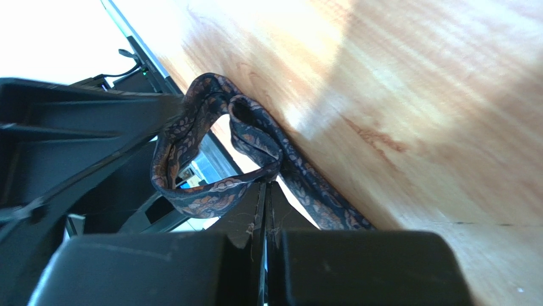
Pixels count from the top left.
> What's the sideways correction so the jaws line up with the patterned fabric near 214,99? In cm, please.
left: 3.5 centimeters
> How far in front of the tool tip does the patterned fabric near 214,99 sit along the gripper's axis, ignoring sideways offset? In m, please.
0.059 meters
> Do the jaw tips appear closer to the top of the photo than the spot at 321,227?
yes
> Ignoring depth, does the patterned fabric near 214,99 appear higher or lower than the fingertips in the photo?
higher
